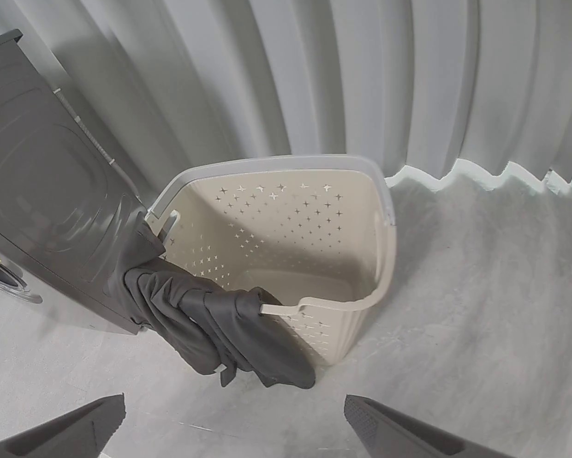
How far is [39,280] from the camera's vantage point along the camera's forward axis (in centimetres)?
32.7

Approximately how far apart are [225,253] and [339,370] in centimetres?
39.8

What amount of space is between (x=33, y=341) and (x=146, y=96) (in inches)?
46.72

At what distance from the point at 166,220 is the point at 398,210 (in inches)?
26.86

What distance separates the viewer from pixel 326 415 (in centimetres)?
41.7

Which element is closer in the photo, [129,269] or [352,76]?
[129,269]

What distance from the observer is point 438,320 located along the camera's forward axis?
52.0cm

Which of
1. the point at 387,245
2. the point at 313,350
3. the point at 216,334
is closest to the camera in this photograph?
the point at 387,245

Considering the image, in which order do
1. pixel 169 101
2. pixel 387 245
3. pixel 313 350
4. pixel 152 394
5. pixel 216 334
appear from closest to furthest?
pixel 387 245
pixel 216 334
pixel 313 350
pixel 152 394
pixel 169 101

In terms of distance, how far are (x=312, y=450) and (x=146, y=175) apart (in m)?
0.970

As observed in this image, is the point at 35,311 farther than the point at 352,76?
Yes

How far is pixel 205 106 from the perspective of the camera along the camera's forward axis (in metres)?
0.706

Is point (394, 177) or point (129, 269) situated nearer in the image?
point (129, 269)

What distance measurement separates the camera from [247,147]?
0.799m

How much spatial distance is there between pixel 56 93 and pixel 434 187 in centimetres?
116.1

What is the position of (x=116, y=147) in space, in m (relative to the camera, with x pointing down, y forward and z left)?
(-0.307, 0.680, 0.552)

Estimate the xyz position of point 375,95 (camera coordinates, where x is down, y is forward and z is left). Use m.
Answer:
(-0.374, 0.647, -0.260)

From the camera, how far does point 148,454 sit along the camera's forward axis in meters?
0.361

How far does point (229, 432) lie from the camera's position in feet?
1.330

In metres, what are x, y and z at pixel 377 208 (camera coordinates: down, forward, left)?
(-0.031, 0.351, -0.132)

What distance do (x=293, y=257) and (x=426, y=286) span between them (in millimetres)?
356

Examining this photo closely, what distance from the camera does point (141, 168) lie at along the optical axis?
30.00 inches

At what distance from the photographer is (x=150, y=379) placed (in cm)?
50.5
